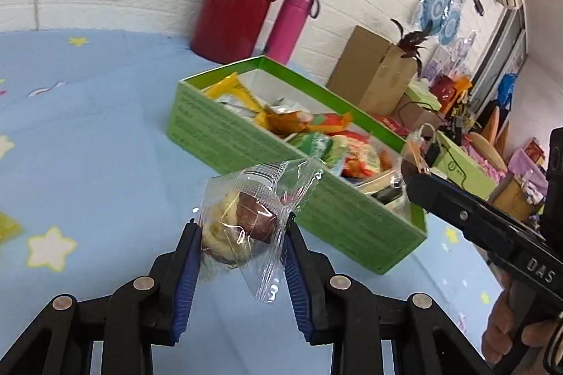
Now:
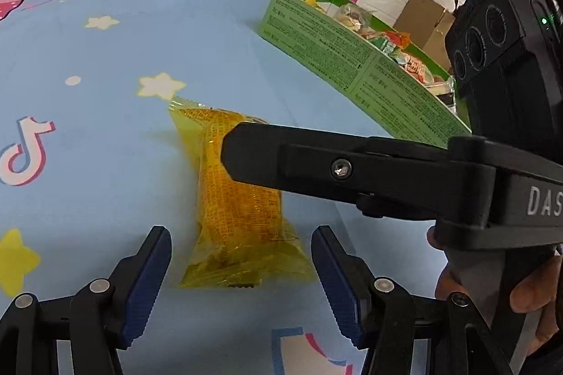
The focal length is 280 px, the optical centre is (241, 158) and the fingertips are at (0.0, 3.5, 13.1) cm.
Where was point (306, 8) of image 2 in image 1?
[214, 108]
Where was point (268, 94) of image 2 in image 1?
[170, 230]
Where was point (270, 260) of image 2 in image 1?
out of view
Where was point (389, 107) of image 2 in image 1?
[321, 216]
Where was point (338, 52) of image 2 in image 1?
[256, 159]
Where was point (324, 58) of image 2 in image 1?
[241, 166]
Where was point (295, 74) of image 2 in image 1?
[207, 191]
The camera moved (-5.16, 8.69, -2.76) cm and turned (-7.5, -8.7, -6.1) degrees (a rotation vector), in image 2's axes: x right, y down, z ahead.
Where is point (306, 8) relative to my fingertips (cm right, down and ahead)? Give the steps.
In image 1: (214, 108)
Lens distortion: too large to triangulate
Depth ≈ 26.8 cm
Right of the camera ≈ 7.1 cm
Down from the camera ≈ -16.5 cm
From the fingertips = (right, down, depth) - fingertips = (7.1, -16.5, 26.8) - (0.0, 3.5, 13.1) = (7.1, -20.0, 13.7) cm
Between the fingers? no
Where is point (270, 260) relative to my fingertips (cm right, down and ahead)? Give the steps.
In image 1: out of view, so can't triangulate
Depth ≈ 13.0 cm
Right of the camera ≈ 1.4 cm
Down from the camera ≈ 5.0 cm
From the fingertips = (right, down, depth) - fingertips = (1.4, 5.0, 13.0) - (0.0, 3.5, 13.1) = (1.4, 1.5, -0.1) cm
Between the fingers? maybe
